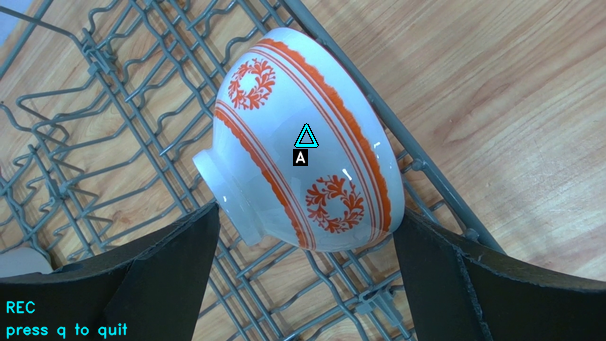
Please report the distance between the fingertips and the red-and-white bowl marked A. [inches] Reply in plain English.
The gap from the gripper tips to the red-and-white bowl marked A is around 2.1in.

